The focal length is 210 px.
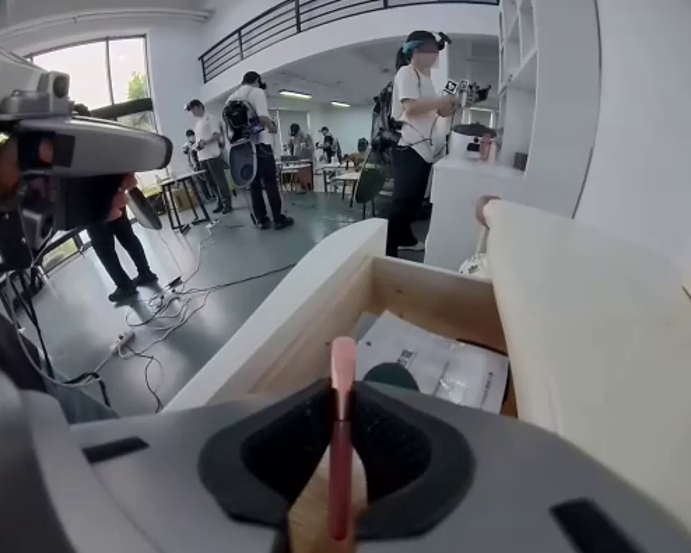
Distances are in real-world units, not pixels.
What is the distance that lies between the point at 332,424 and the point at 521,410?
0.093 meters

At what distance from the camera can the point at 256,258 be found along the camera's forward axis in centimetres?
185.6

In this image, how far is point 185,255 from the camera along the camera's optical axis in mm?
2029

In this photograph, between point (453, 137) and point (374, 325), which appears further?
point (453, 137)

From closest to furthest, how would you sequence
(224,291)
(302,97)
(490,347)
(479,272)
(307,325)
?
1. (307,325)
2. (490,347)
3. (479,272)
4. (224,291)
5. (302,97)

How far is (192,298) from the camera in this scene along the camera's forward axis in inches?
55.13

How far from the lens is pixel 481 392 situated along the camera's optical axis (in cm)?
16.0

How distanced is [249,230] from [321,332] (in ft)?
8.619

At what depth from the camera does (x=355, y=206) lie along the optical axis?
9.550 feet

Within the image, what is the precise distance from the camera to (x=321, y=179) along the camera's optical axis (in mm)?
3742

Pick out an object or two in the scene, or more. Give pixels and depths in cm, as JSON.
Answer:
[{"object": "thin pink stick", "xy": [340, 462], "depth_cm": 8.8}, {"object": "white printed leaflet", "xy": [448, 364], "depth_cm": 19.1}]

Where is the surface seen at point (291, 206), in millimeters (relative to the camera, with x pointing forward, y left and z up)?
(3145, 836, 1087)

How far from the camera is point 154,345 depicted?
1.038 m

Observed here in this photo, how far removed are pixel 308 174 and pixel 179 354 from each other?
355.8 cm

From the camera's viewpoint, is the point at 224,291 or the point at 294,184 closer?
the point at 224,291

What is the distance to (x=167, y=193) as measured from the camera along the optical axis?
103.83 inches

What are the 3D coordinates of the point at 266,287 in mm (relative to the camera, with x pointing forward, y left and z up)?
(1469, 569, -80)

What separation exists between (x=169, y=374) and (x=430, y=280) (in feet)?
4.363
